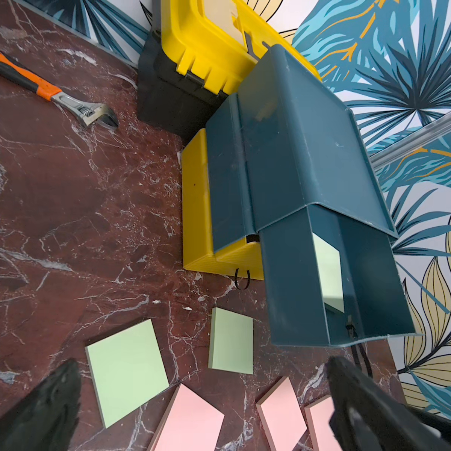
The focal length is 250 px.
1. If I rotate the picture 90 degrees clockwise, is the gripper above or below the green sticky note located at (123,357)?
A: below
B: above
A: below
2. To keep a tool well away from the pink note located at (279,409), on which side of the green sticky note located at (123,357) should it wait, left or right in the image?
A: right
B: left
B: left
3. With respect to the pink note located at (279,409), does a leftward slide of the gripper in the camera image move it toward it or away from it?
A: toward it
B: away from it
B: away from it
